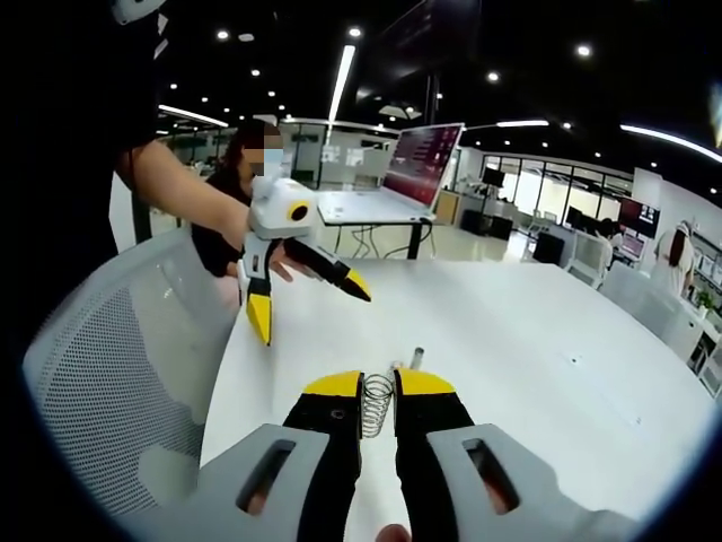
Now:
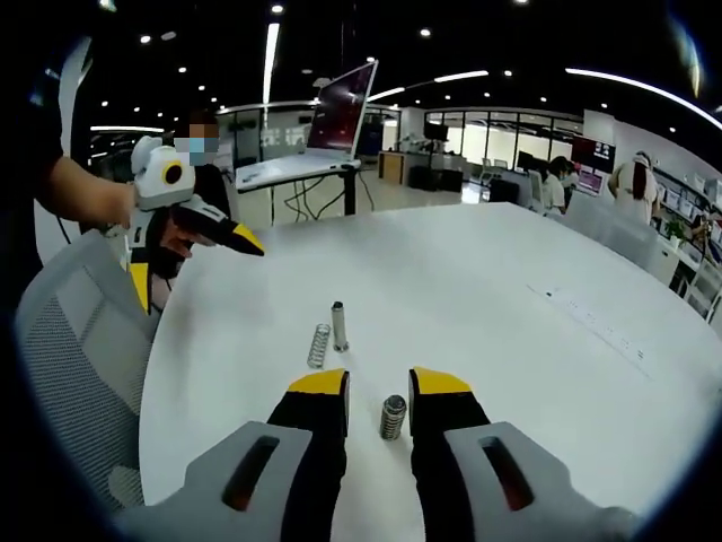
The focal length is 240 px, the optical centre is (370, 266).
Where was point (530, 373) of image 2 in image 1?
[545, 422]
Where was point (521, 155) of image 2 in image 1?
[571, 210]
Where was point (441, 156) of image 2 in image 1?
[494, 202]
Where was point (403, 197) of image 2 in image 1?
[453, 239]
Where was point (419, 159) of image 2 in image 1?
[473, 203]
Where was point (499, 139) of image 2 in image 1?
[551, 191]
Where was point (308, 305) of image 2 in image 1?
[382, 342]
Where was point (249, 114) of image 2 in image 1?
[314, 128]
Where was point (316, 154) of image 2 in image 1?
[393, 197]
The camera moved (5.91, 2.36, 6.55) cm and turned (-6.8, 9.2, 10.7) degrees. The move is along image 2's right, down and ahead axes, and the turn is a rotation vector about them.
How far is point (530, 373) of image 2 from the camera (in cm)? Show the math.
Match in image 1: (545, 422)
Lens distortion: too large to triangulate
Depth by eye ≈ 19.8 cm
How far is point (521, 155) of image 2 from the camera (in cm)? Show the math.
Match in image 1: (571, 210)
Lens distortion: too large to triangulate
Depth by eye ≈ 394.9 cm
